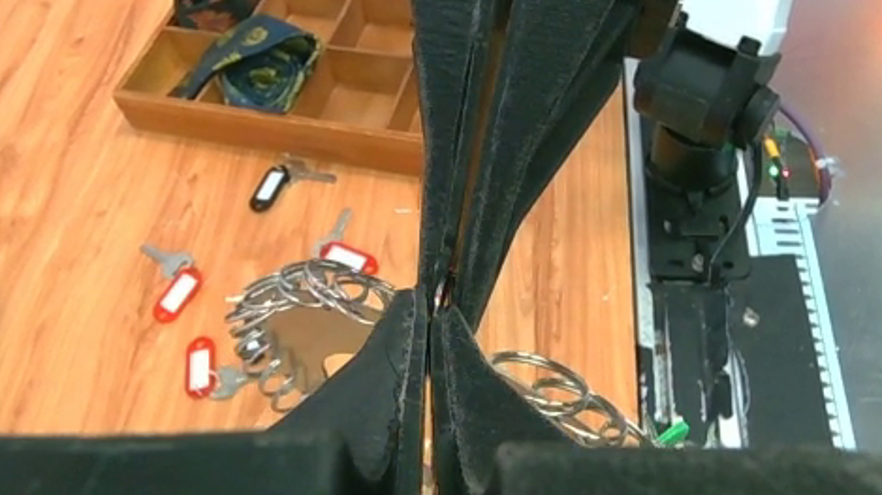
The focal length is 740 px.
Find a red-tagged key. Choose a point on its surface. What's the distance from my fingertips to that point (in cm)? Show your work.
Where the fingertips would meet: pixel (427, 313), depth ≈ 14.9 cm
Red-tagged key: pixel (187, 281), depth ≈ 57.4 cm
Ahead = object depth - fingertip depth = 57.4 - 14.9 = 42.5 cm
Right of the fingertips ≈ -19.0 cm
Down from the fingertips ≈ 2.8 cm
Total distance = √(ahead² + right² + down²) = √(42.5² + (-19.0)² + 2.8²) = 46.6 cm
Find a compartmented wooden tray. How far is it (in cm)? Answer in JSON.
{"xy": [326, 128], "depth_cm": 59.3}
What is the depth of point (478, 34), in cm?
13.1
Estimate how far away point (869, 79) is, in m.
0.62
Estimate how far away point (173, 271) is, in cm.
58.7
